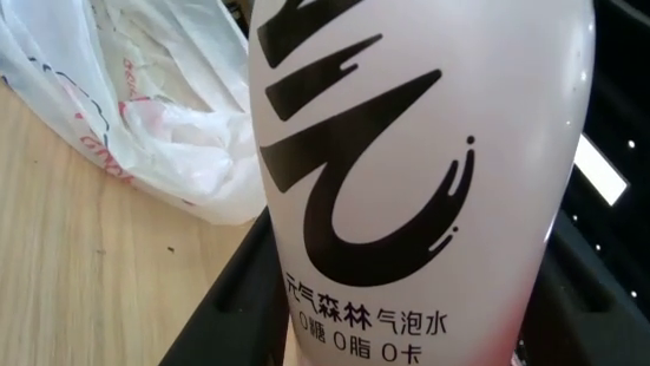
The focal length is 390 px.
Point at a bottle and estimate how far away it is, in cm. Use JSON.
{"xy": [421, 95], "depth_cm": 5.8}
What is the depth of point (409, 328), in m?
0.08
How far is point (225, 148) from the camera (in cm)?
32.0
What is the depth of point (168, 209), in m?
0.30
